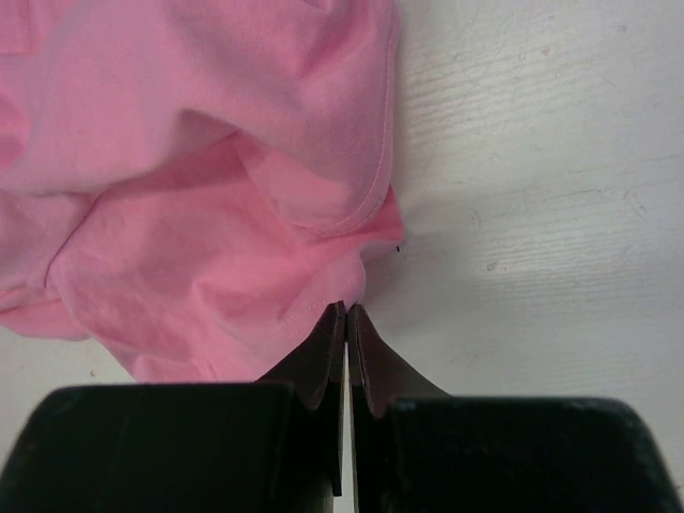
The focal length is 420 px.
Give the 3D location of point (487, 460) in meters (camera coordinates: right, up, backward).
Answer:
(0.010, -0.014, -0.030)

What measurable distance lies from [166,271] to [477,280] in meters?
0.16

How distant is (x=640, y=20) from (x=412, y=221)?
4.50 inches

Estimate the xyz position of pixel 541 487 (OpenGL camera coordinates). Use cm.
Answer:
(1.3, -1.6, -2.9)

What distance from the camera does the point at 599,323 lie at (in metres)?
0.18

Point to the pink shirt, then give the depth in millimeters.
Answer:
(215, 160), 188 millimeters

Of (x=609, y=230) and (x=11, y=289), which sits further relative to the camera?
(x=11, y=289)

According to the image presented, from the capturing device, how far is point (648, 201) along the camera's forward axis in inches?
6.61

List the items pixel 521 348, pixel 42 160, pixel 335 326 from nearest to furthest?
pixel 335 326
pixel 42 160
pixel 521 348

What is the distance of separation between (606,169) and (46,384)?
345 millimetres

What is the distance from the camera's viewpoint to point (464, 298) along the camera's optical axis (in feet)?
0.64

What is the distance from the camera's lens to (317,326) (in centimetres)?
12.0

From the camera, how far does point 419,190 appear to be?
18.9 cm

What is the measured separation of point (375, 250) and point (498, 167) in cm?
6.4

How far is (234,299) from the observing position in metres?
0.21

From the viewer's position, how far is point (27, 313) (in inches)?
9.52

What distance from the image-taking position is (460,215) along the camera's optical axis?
7.37 inches

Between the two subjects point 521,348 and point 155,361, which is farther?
point 155,361
